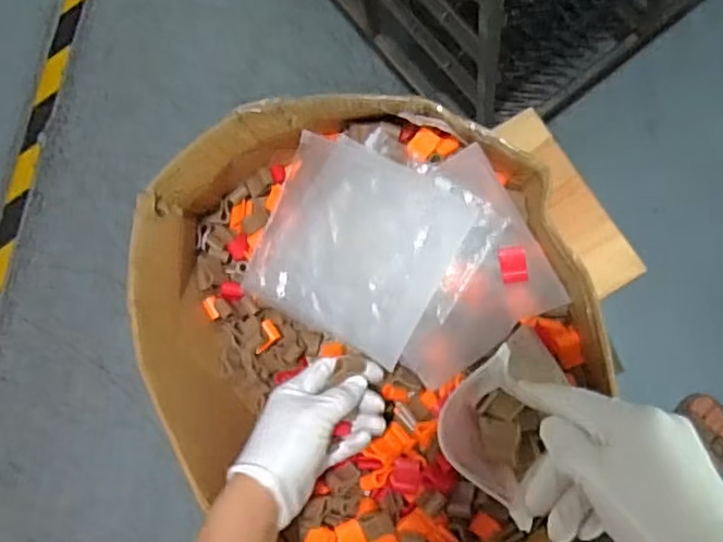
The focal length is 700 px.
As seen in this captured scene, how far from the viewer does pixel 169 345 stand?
0.582m

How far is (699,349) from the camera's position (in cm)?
130.3

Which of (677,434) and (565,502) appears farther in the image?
(565,502)

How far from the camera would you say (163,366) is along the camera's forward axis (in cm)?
56.5

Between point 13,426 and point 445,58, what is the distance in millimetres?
1079

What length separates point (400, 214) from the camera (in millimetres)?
560

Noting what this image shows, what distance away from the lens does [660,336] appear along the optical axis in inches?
52.39

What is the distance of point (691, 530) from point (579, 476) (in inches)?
2.19

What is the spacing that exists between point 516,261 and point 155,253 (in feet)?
0.955

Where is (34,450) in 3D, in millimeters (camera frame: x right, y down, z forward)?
(-637, 348, 1379)

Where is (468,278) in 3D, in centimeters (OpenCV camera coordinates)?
(8.4, 0.5, 54.6)

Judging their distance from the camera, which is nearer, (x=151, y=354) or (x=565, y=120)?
(x=151, y=354)

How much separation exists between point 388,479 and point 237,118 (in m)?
0.321

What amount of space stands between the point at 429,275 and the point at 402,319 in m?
0.041

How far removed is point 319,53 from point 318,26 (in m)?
0.056

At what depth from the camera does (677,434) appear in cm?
35.2

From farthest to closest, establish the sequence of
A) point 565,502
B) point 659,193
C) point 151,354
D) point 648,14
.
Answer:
point 659,193 → point 648,14 → point 151,354 → point 565,502

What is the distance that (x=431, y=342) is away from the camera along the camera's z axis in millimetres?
553

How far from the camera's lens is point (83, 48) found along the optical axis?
1.482m

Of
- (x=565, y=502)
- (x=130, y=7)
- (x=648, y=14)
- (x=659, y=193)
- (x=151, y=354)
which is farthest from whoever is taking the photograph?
(x=130, y=7)

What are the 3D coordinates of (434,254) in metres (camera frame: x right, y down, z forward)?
(0.057, -0.013, 0.545)

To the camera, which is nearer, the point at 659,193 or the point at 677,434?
the point at 677,434

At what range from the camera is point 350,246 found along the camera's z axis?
1.898 feet
